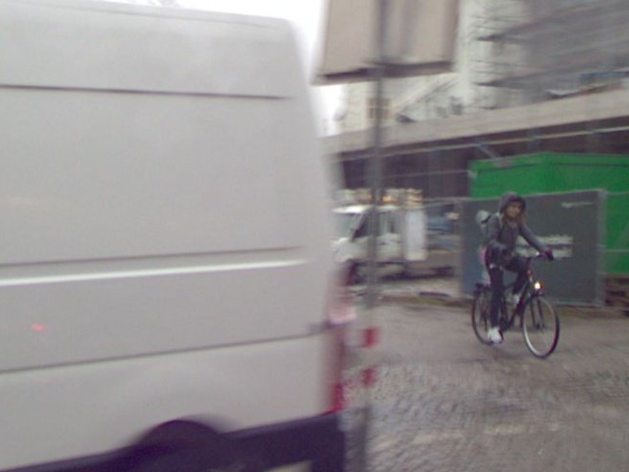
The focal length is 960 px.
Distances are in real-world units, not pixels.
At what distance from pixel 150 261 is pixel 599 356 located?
329 inches

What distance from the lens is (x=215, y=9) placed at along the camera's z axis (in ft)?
13.3

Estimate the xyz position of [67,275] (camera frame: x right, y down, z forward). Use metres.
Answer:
(-0.91, 0.14, 3.46)

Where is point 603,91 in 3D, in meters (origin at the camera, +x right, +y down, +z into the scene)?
(9.90, -4.84, 34.41)

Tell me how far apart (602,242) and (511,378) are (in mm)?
7072

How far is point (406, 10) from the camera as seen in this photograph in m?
5.45

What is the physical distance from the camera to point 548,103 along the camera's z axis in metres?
36.3

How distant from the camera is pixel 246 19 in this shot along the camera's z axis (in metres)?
4.10

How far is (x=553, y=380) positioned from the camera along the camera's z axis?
31.2ft

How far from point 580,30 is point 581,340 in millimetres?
31861

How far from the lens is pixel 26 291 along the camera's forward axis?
132 inches

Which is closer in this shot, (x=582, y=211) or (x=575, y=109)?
(x=582, y=211)

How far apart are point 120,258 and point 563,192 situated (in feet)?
46.0

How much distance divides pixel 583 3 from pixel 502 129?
589cm

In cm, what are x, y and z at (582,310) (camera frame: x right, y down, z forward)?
(429, 116, 1619)

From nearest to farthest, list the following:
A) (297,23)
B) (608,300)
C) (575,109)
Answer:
1. (297,23)
2. (608,300)
3. (575,109)

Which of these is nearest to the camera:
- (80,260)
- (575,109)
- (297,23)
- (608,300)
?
(80,260)

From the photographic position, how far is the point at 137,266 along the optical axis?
12.0 ft

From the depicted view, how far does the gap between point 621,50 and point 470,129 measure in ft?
20.6

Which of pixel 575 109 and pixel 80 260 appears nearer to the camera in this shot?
pixel 80 260

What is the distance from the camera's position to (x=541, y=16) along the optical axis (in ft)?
136

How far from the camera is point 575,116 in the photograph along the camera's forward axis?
35.3m
